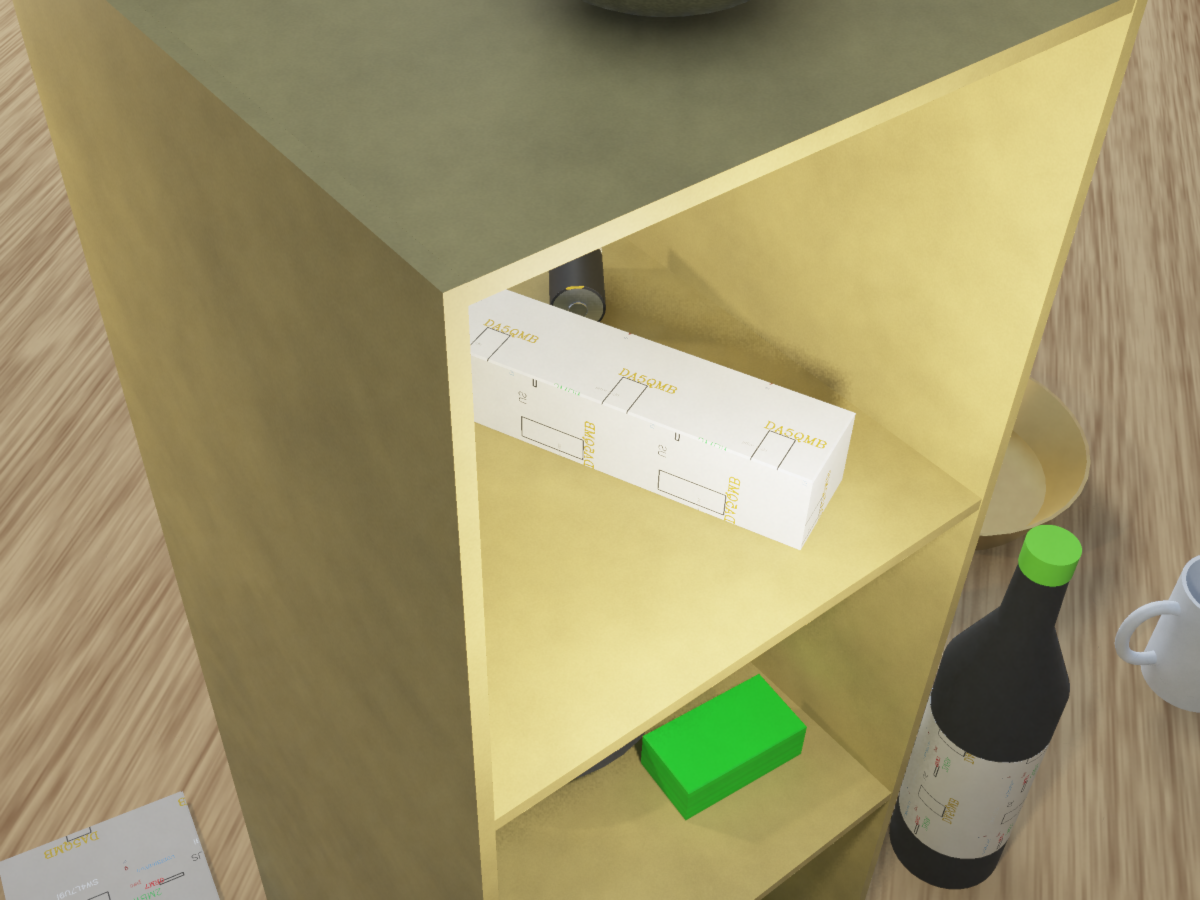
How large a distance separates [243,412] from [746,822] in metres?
0.37

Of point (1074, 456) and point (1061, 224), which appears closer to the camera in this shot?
point (1061, 224)

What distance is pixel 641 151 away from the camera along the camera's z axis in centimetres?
34.4

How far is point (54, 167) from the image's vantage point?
5.057 ft

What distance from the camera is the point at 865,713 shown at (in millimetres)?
706

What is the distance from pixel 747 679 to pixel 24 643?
59.9 centimetres

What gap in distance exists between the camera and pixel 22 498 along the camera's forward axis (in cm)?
116.8

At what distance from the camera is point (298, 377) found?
400 millimetres

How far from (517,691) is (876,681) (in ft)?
0.85

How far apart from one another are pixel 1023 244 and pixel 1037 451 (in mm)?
780

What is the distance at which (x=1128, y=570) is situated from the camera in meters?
1.14

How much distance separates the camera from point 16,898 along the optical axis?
88.8 centimetres

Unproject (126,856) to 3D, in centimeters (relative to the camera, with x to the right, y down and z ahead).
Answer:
(-31.4, 27.0, 91.2)

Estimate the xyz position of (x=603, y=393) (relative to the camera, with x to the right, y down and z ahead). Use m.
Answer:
(0.001, -0.023, 0.551)

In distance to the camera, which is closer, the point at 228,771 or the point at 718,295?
the point at 718,295

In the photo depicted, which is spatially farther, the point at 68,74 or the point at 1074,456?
the point at 1074,456

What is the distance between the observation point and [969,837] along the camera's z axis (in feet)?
2.89
